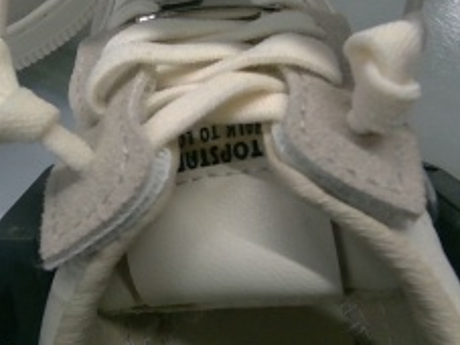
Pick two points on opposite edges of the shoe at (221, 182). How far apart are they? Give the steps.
Physical span ≈ 5.5 cm
Opposite edges: (45, 213), (417, 149)
Span in the image = √((417 - 45)² + (213 - 149)²) = 377 px
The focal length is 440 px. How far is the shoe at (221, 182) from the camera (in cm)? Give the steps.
Depth = focal length · physical span / span in the image = 440 · 5.5 / 377 = 6.4 cm
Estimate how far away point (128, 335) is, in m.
0.072
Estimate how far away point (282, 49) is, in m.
0.068
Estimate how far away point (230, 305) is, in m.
0.065
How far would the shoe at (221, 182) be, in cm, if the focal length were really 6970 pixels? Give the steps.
Depth = focal length · physical span / span in the image = 6970 · 5.5 / 377 = 101.7 cm
